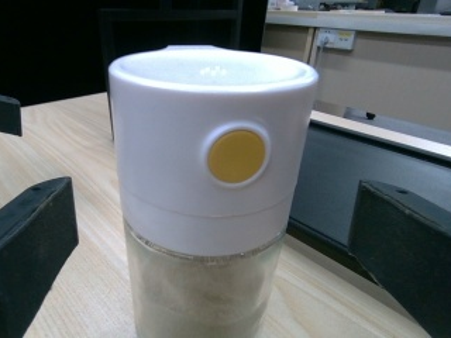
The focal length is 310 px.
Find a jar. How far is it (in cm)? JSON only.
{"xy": [209, 190], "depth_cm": 8.4}
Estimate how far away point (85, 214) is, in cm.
25.2
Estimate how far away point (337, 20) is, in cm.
133.7
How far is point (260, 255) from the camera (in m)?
0.104
